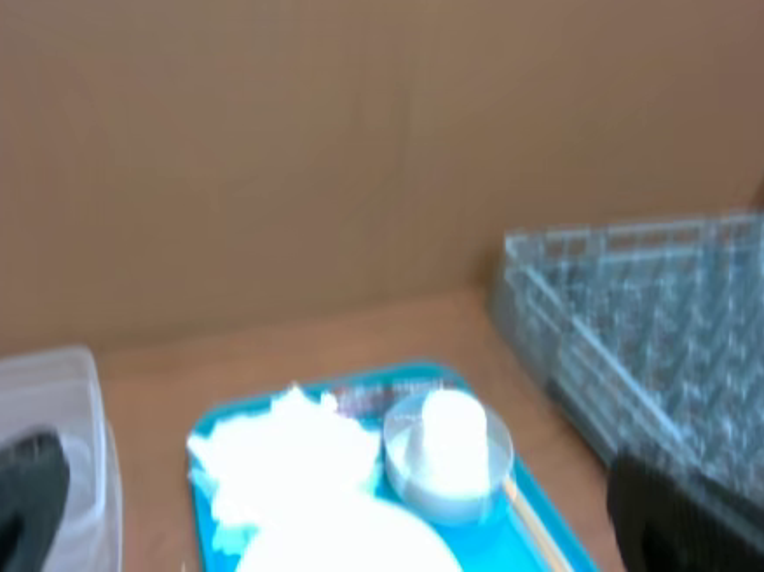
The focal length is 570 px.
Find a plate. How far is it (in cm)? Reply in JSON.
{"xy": [360, 536], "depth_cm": 48.3}
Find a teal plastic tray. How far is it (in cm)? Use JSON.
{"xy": [491, 546], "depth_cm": 50.4}
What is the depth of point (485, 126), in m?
0.665
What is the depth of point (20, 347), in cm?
62.3
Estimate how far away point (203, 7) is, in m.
0.496
